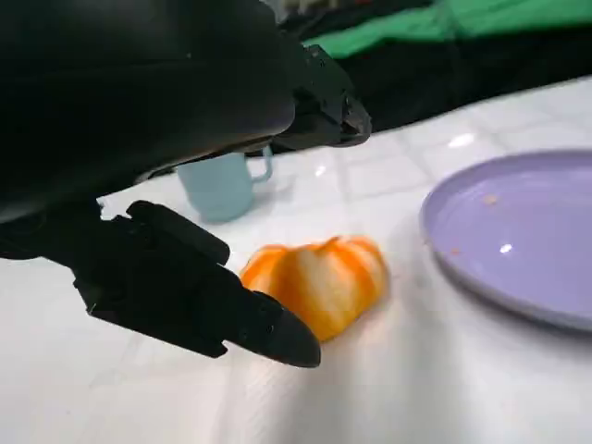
I want to know how far the surface at (373, 74) is from the camera. In m, please.
=> 0.674
How far is the surface at (437, 153) from where the picture was taken, in m?
=> 0.443
How far into the scene is the surface at (332, 383), counting from the camera, in m?
=> 0.206
Compute the depth of the surface at (548, 367) in camera coordinates. In m, please.
=> 0.185
What's the camera depth reading for the surface at (353, 317), in m?
=> 0.223
distance from camera to the surface at (60, 289), in m?
=> 0.361
I need to know if the surface at (402, 40) is closer than 2 m to the camera. (Y/N)
=> Y
how far away is the surface at (60, 289) from the surface at (548, 367)
In m, please.
=> 0.408
